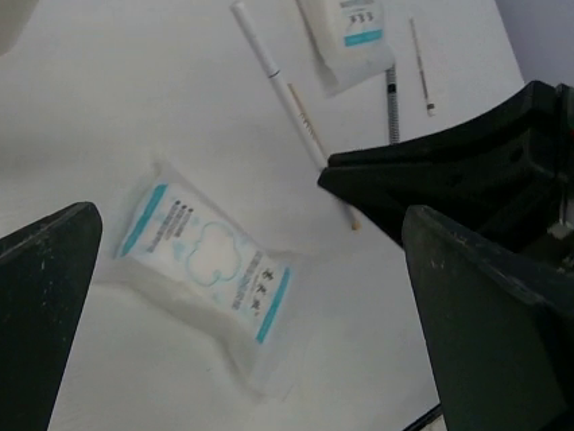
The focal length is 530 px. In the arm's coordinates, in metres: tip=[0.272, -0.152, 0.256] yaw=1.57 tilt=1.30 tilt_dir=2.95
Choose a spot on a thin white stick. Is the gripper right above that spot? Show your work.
Thin white stick: at (290, 98)
Spot straight below the gripper: (49, 289)
Error right in the picture ≈ 0.190 m
Error up in the picture ≈ 0.188 m
Picture right, in the arm's axes = (cos(yaw), sin(yaw)) = (cos(1.57), sin(1.57)) = (0.001, 1.000)
Picture up, in the arm's axes = (-sin(yaw), cos(yaw)) = (-1.000, 0.001)
Move = error right × picture right + error up × picture up = 0.190 × (0.001, 1.000) + 0.188 × (-1.000, 0.001) = (-0.188, 0.190) m
Target = tip + move = (0.272, -0.152) + (-0.188, 0.190) = (0.084, 0.038) m
Distance to move = √((-0.188)² + 0.190²) = 0.267 m
Lined up (within 0.02 m)? 0.267 ≥ 0.02, so no
